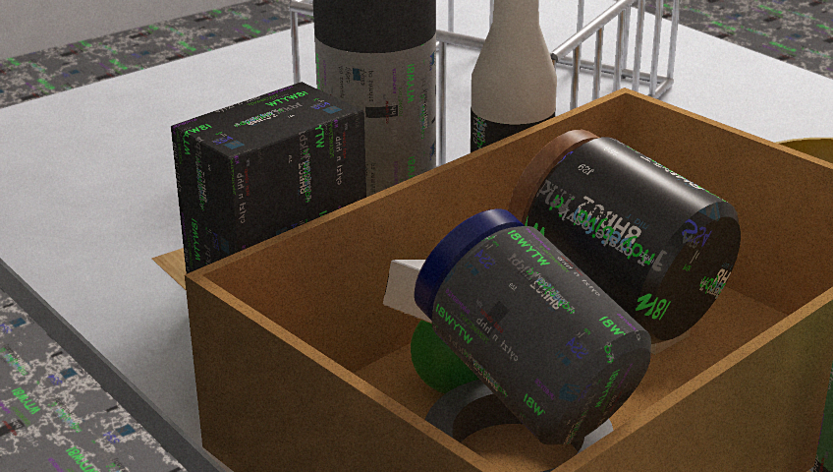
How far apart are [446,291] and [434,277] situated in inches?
0.47

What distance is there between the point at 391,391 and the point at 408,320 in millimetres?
58

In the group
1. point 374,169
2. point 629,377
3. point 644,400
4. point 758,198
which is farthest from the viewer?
point 374,169

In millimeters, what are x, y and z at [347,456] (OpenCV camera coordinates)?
(-35, 112, 682)

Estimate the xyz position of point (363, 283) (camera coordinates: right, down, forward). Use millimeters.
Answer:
(-33, 30, 842)

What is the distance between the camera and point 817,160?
86.5 centimetres

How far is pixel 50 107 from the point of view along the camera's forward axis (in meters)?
1.241

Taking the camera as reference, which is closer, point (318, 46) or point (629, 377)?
point (629, 377)

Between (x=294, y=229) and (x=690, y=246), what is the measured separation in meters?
0.231

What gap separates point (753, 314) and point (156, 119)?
573mm

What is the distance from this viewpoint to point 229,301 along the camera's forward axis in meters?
0.723

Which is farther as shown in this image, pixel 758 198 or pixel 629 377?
pixel 758 198

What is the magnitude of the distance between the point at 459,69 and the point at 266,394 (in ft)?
2.141

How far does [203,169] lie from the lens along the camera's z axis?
788mm

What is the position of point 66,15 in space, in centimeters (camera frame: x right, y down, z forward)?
(-97.6, -61.4, 375.4)

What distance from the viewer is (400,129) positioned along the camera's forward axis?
3.179ft

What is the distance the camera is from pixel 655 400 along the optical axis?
2.749ft

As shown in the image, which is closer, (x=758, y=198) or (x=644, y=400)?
(x=644, y=400)

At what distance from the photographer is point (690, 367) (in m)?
0.869

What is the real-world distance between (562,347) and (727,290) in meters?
0.354

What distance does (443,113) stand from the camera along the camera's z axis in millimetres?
1079

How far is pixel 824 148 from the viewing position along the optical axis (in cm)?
103.9

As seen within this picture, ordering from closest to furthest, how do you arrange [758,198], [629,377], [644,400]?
[629,377] < [644,400] < [758,198]
